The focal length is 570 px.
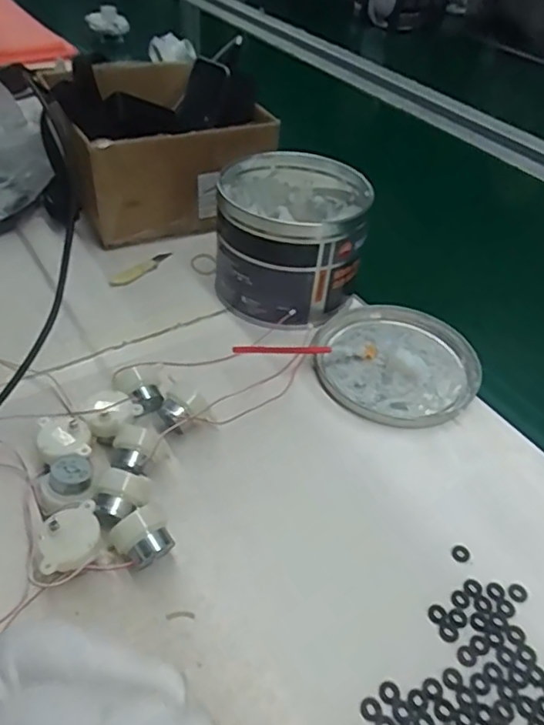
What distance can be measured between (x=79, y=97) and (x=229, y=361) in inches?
13.04

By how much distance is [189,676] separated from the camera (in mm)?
288

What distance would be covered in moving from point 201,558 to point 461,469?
0.187 m

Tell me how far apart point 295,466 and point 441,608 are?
124 mm

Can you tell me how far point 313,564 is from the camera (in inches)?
13.33

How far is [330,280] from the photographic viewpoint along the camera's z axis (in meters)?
0.467

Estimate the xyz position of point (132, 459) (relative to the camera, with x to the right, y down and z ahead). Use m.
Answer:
(-0.086, 0.060, 0.350)

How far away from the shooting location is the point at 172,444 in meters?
0.387

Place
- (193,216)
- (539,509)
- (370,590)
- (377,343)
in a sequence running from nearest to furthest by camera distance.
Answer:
(370,590), (539,509), (377,343), (193,216)

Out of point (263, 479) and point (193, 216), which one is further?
point (193, 216)

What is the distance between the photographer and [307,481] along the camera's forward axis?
1.242ft

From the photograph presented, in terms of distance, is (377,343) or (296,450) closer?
(296,450)

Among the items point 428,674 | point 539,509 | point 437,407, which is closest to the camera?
point 428,674

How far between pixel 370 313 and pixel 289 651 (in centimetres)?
29.6

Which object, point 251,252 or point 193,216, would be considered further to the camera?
point 193,216

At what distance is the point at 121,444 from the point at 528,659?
260 millimetres

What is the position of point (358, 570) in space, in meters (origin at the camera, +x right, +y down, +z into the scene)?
(0.052, 0.124, 0.338)

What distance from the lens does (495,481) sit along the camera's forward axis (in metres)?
0.386

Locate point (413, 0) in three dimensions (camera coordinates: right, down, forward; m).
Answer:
(0.319, -0.819, 1.284)

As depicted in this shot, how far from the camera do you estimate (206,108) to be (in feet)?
1.895

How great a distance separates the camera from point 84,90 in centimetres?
57.2

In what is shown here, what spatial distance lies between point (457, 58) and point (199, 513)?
1.509m

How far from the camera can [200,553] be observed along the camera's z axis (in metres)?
0.334
